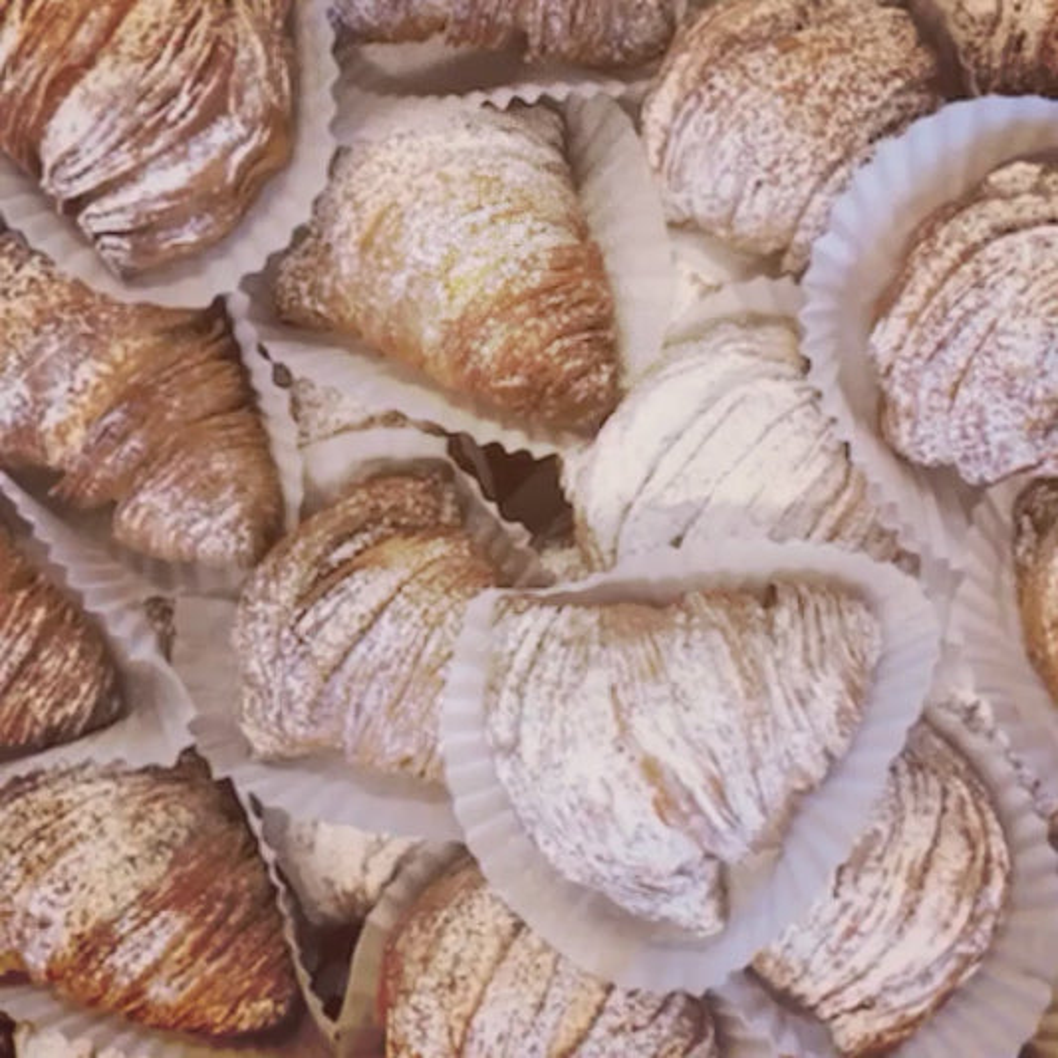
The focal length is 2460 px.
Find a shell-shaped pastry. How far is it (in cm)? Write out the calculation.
Pixel: (671, 733)
Opposite edges: (509, 796), (878, 654)
Span in the image = sqrt((878 - 509)**2 + (796 - 654)**2) = 395 px
Real span ~ 8.4 cm
Distance = focal length * real span / span in the image = 2460 * 8.4 / 395 = 52.3 cm
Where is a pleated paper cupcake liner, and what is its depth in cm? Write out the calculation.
Pixel: (810, 818)
Opposite edges: (509, 902), (925, 600)
Span in the image = sqrt((925 - 509)**2 + (902 - 600)**2) = 514 px
Real span ~ 11.2 cm
Distance = focal length * real span / span in the image = 2460 * 11.2 / 514 = 53.6 cm
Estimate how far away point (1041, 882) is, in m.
0.56
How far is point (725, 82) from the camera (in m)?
0.55
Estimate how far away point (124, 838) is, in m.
0.58
